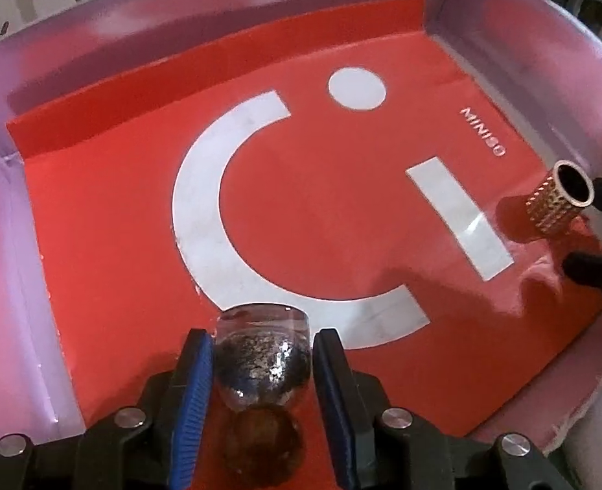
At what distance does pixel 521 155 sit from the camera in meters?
0.196

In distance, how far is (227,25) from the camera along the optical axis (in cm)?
18.0

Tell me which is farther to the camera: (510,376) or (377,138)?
(377,138)

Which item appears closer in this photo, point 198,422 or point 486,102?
point 198,422

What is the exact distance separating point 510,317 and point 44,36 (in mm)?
239

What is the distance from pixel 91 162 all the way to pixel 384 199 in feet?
0.455

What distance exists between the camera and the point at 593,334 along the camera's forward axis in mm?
142

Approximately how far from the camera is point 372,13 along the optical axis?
0.680 ft

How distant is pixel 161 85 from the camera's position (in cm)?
17.8

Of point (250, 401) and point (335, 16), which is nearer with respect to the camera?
point (250, 401)

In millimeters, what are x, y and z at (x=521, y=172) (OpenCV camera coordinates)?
(120, -38, 190)

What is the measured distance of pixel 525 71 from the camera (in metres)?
0.212

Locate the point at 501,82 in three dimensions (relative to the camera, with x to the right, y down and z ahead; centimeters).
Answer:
(13.6, -10.6, 22.7)

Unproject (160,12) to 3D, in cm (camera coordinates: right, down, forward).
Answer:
(-6.3, -11.0, 15.6)

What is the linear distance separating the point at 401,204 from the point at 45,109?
172 millimetres

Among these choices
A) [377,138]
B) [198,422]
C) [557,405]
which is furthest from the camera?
[377,138]

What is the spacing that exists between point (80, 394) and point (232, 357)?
6.7cm

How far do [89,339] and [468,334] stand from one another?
0.490ft

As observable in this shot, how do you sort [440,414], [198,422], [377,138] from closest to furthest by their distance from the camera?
1. [198,422]
2. [440,414]
3. [377,138]

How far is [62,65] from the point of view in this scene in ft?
0.489

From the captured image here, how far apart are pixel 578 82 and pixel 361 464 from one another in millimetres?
233

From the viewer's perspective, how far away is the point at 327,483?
11.8 centimetres

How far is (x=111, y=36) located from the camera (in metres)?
0.152
